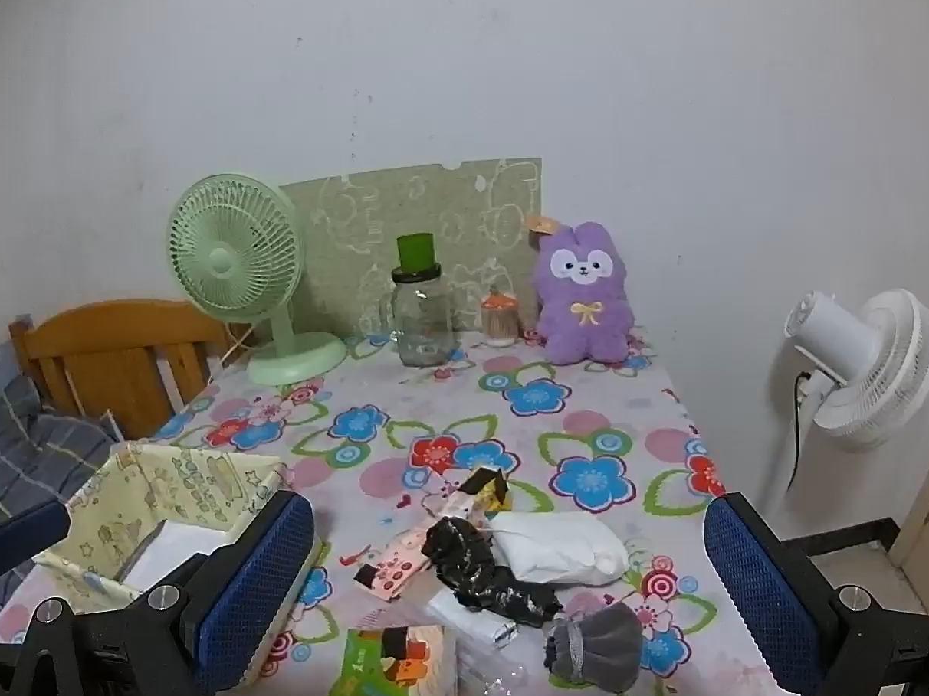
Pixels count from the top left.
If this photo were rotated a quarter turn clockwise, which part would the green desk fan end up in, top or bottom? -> top
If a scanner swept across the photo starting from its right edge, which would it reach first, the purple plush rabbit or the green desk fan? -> the purple plush rabbit
